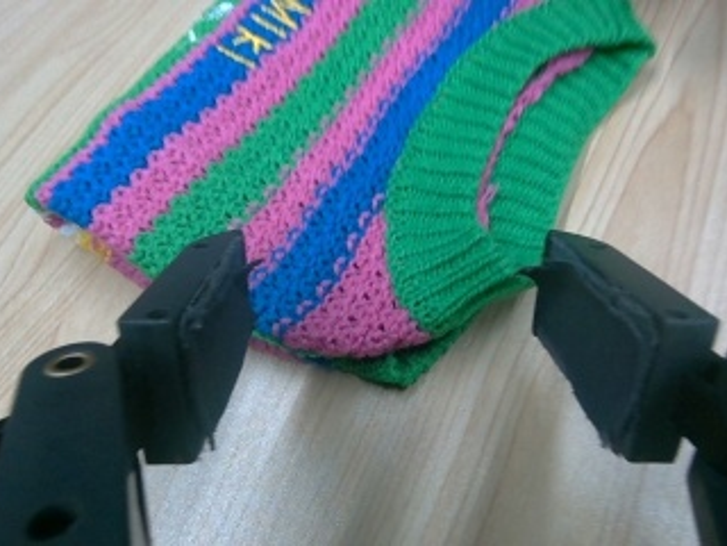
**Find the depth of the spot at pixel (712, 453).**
65 mm.

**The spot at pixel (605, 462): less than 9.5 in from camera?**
Yes.

